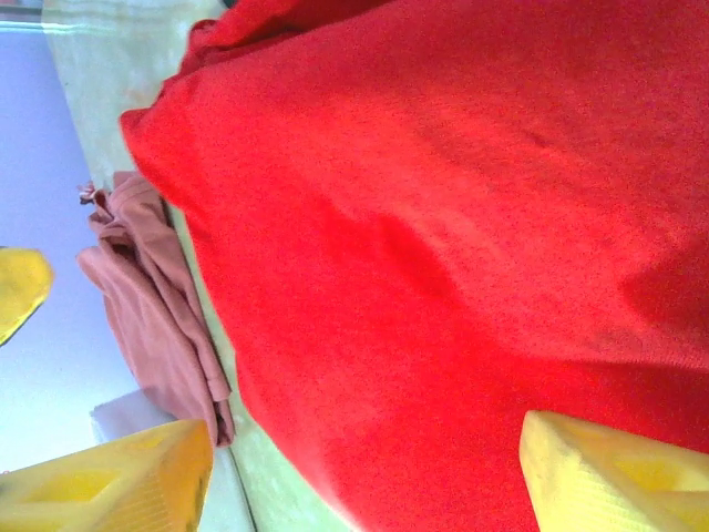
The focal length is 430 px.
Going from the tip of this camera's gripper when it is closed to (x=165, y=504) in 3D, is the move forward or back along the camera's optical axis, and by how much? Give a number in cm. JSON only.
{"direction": "back", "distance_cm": 1.9}

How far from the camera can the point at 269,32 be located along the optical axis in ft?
0.47

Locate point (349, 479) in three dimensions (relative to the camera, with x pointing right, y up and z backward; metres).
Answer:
(-0.003, -0.083, -0.168)

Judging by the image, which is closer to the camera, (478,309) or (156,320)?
(478,309)

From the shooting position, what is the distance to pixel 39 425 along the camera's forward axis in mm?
584

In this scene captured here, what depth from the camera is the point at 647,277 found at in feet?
0.28

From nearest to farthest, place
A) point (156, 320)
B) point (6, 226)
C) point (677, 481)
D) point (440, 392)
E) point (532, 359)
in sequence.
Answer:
1. point (677, 481)
2. point (532, 359)
3. point (440, 392)
4. point (156, 320)
5. point (6, 226)

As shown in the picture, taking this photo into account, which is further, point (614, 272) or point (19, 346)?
point (19, 346)

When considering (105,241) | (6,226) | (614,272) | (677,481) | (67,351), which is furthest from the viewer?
(67,351)

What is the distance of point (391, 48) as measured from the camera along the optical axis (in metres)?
0.10

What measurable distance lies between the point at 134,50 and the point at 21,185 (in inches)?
15.15

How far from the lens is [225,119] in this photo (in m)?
0.15

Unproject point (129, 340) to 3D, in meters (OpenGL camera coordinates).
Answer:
(-0.257, -0.083, -0.482)

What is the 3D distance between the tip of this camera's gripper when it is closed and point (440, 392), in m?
0.05

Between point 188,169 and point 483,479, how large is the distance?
0.16 m

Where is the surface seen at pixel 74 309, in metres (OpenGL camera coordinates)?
(-0.400, -0.061, -0.604)

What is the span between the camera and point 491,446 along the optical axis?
0.13 meters

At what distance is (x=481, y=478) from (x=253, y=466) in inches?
11.72

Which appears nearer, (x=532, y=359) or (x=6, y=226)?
(x=532, y=359)

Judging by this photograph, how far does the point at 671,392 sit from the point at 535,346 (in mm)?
29

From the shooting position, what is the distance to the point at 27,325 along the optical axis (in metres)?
0.57

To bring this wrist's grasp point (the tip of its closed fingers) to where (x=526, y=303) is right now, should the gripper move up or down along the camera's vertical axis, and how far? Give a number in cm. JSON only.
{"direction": "up", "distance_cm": 2.8}

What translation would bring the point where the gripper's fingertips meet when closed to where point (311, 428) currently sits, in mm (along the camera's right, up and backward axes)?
(-21, -32, -88)

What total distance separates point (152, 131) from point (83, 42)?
1.006 feet

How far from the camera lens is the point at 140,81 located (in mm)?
315

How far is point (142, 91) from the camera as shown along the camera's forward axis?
31.7 centimetres

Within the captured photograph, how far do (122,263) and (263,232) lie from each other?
0.22 m
